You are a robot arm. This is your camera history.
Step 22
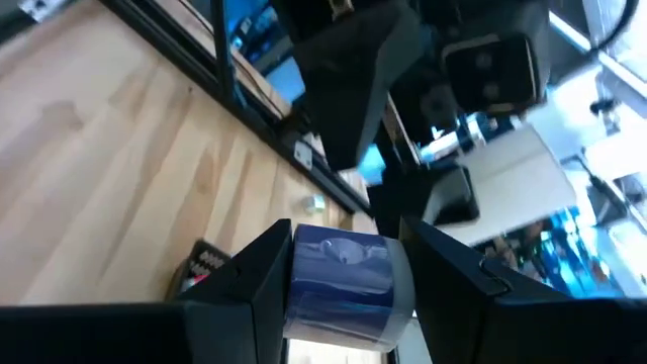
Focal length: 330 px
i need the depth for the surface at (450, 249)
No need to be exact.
Approx. 80 mm
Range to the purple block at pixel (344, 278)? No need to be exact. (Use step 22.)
Approx. 87 mm
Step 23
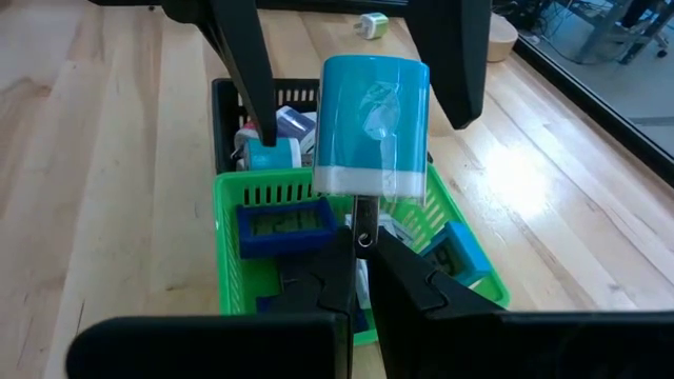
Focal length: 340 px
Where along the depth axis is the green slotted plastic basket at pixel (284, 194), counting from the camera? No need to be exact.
Approx. 228 mm
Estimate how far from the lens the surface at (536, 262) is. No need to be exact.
Approx. 281 mm
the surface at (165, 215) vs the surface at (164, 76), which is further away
The surface at (164, 76)
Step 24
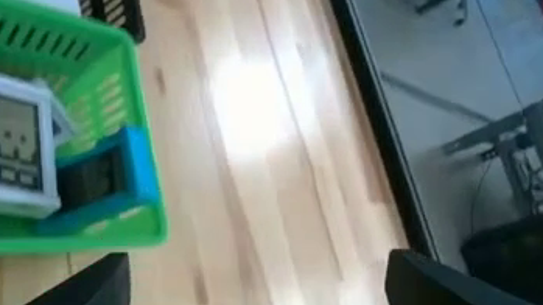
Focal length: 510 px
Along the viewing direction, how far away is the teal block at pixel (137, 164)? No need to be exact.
Approx. 219 mm
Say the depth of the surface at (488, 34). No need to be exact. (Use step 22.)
Approx. 176 mm
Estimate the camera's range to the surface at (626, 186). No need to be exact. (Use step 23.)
Approx. 373 mm
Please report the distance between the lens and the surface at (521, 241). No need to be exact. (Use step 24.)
Approx. 2662 mm
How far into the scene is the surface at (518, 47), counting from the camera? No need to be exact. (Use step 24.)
Approx. 4181 mm
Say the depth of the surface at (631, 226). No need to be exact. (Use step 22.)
Approx. 3599 mm
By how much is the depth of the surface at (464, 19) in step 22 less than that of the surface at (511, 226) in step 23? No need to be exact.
95 mm
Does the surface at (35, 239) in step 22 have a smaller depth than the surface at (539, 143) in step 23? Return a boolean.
True
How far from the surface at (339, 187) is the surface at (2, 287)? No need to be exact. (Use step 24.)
Approx. 306 mm
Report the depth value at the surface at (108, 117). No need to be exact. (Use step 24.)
Approx. 251 mm
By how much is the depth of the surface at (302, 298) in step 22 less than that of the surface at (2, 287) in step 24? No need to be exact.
129 mm
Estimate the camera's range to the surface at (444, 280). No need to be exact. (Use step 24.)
Approx. 90 mm
